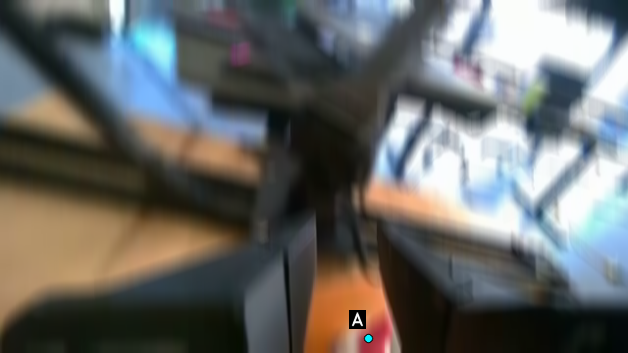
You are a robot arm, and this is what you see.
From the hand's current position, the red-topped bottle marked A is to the right.
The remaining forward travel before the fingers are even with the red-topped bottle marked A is 30 millimeters.
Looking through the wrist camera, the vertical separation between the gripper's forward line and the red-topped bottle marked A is 83 millimeters down.
